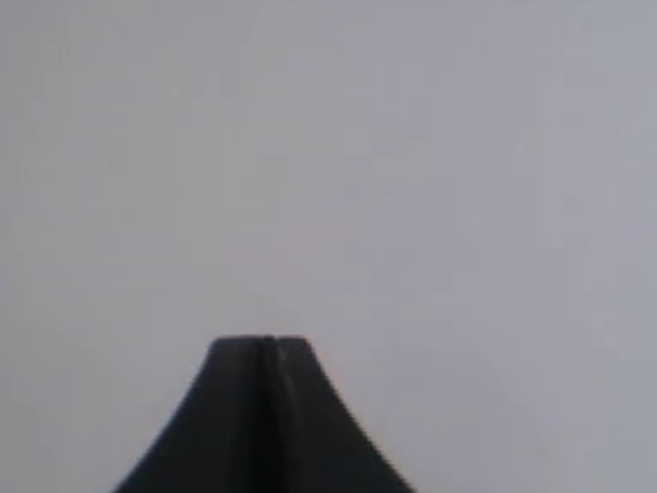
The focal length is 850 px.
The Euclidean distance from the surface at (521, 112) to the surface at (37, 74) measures thirty-four centimetres.
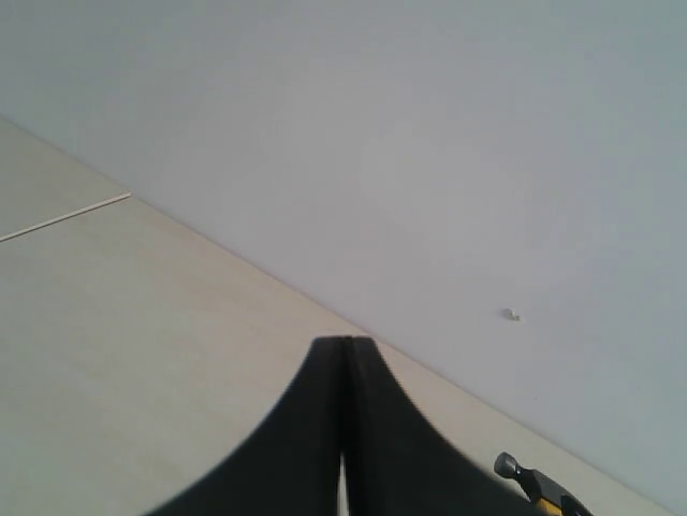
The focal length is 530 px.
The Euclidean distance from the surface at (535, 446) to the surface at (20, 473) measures fifty-six centimetres.
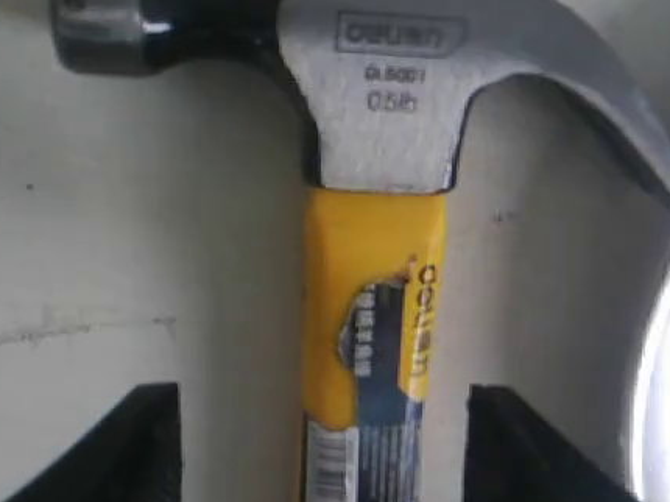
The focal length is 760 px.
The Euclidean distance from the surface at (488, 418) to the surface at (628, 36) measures eight centimetres.
